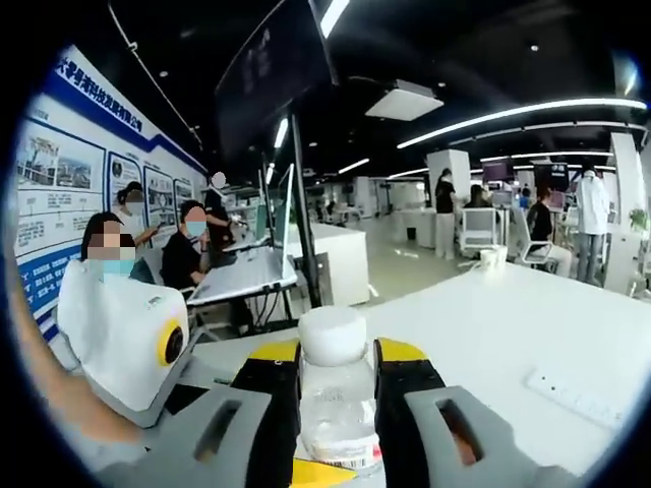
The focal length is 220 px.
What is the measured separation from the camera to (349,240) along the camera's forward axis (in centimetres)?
195.9

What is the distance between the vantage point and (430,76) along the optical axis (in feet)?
6.594

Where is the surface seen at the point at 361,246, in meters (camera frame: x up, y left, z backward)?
(0.003, -0.234, -2.004)

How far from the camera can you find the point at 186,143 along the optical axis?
2.944 m

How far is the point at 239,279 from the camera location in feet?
1.645

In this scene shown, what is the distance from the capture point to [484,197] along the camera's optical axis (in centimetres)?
225.5

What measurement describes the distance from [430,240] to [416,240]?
0.528 metres

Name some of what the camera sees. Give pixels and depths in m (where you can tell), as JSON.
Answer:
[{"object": "white cap", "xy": [334, 336], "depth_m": 0.088}, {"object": "monitor stand", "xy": [304, 223], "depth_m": 0.591}, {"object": "white power strip", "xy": [570, 391]}]

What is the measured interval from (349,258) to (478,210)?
1647 mm

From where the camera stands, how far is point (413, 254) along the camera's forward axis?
385.2 cm

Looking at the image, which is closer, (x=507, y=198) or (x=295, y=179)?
(x=295, y=179)

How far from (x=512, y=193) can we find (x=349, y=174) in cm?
362.6

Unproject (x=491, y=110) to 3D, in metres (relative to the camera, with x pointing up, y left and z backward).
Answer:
(2.419, -2.745, -2.460)

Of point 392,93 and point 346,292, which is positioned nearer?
point 346,292

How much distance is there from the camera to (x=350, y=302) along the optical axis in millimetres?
2083

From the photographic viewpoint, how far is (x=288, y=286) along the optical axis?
0.459 m

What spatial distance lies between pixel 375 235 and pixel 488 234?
3079mm

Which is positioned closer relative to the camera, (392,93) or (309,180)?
(392,93)
